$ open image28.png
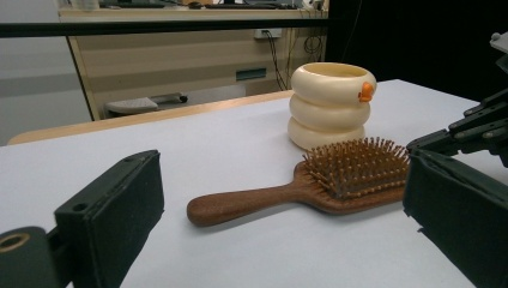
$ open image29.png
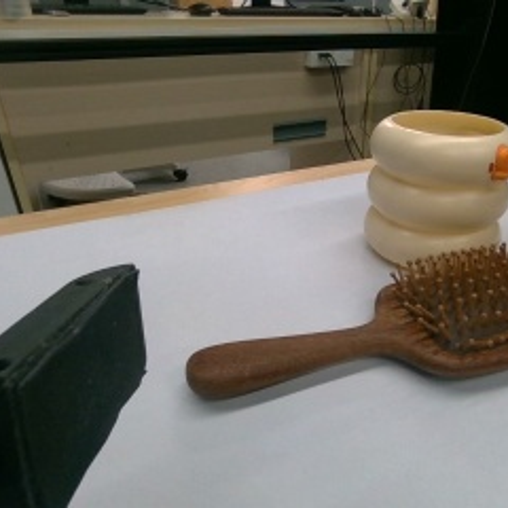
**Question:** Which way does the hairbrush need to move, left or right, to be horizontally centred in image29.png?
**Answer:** Left.

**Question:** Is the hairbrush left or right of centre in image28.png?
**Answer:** Right.

